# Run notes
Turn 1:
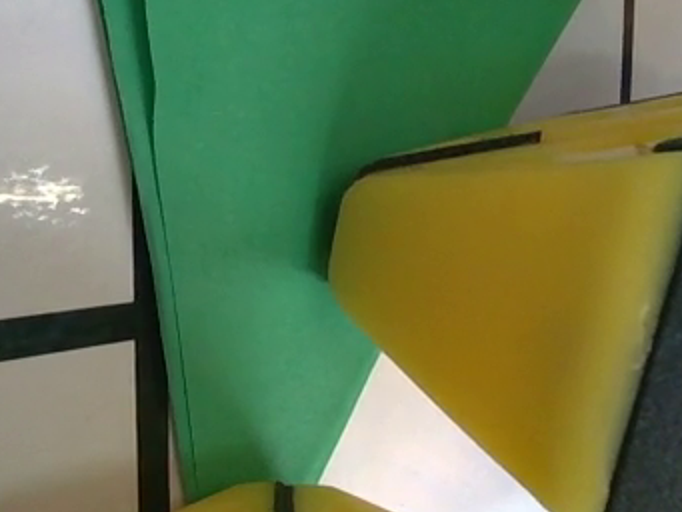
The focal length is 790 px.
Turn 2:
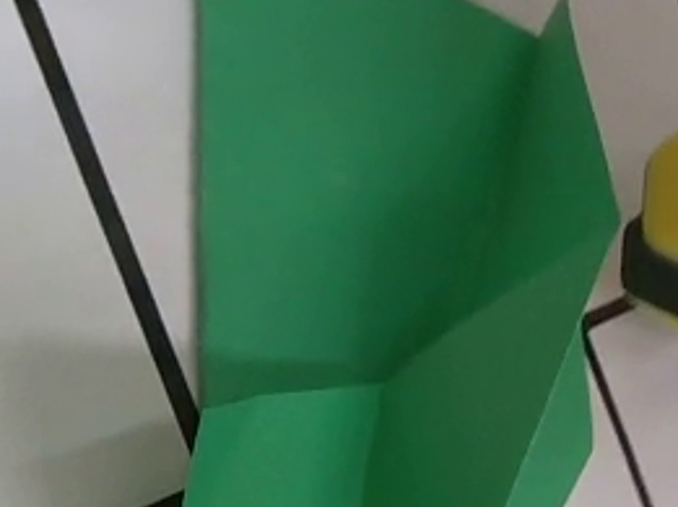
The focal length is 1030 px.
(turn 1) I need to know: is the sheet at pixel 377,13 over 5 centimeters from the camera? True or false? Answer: True
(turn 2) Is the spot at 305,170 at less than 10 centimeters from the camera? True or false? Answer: False
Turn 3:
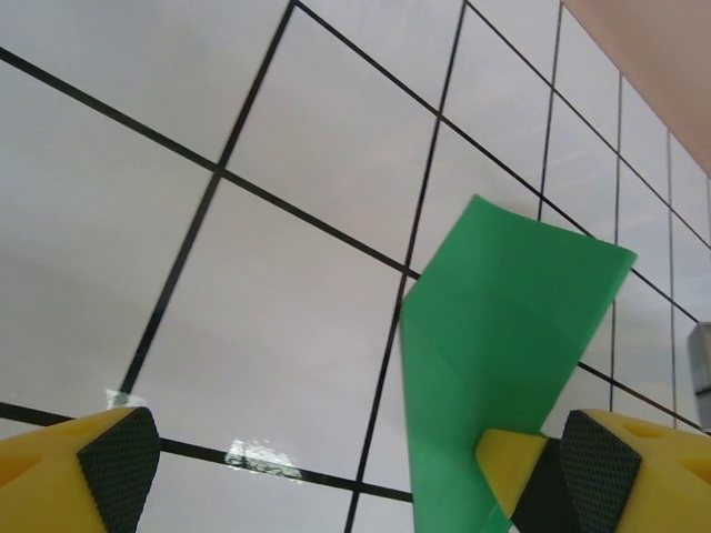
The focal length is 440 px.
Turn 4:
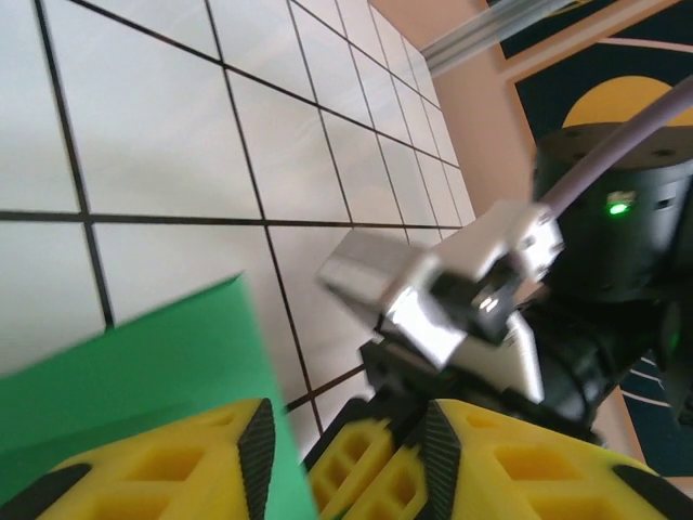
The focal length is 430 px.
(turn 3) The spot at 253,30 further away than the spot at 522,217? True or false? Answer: False
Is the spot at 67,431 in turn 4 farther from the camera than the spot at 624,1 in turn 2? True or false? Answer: False
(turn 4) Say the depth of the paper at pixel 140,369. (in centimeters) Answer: 9.2 centimeters
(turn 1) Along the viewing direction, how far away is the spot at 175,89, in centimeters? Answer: 7.9 centimeters
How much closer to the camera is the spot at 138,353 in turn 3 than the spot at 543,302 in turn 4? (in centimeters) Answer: 5.2 centimeters
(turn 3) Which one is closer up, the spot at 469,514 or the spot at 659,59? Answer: The spot at 469,514
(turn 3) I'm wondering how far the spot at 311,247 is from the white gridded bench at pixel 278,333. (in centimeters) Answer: 4.0 centimeters
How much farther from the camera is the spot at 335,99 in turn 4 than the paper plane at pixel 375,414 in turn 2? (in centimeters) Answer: 20.0 centimeters
